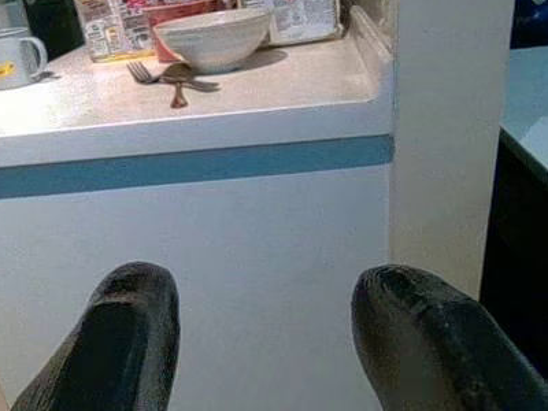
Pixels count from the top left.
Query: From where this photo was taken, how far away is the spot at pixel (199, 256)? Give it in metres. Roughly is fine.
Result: 0.62 metres or so.
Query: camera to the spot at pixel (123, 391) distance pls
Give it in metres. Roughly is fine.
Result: It's roughly 0.06 metres from the lens.
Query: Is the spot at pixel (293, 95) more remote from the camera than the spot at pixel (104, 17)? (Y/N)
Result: N
